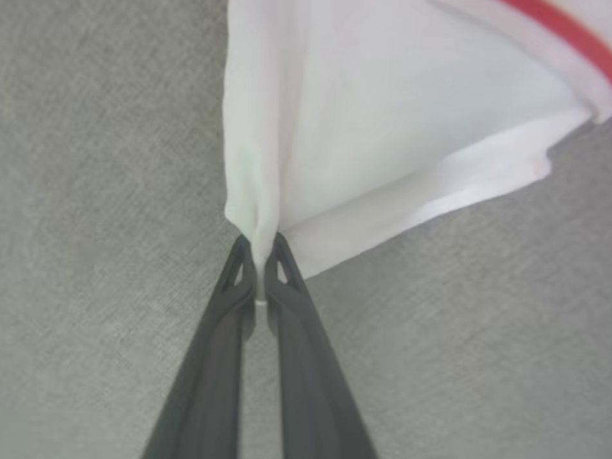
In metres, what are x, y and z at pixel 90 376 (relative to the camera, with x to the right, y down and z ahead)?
(-0.112, 0.077, 0.155)

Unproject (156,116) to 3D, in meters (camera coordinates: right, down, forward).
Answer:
(-0.054, -0.041, 0.108)

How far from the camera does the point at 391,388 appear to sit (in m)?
0.147

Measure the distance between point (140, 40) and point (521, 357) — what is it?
19.2cm

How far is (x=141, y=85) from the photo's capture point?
4.11 inches

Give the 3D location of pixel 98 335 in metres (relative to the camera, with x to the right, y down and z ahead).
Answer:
(-0.100, 0.051, 0.144)

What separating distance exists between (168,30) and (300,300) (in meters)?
0.096

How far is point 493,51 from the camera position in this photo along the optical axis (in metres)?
0.093

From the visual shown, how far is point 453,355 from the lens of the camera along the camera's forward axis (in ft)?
0.456

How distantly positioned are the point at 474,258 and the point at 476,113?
0.052 m

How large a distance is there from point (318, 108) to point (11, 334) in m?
0.192

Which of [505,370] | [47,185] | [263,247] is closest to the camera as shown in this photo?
[263,247]

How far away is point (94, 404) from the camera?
162mm

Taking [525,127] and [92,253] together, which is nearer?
[525,127]

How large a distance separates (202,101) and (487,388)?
6.60 inches

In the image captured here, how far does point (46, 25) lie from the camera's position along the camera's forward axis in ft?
0.329

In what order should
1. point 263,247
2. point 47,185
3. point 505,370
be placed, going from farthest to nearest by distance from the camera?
point 505,370, point 47,185, point 263,247

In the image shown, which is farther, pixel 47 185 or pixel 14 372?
pixel 14 372

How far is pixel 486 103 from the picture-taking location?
99mm

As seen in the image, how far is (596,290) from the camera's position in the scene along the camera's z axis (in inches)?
4.98

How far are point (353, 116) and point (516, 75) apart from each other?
0.049 metres

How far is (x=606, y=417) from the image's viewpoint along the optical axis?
15.7 cm
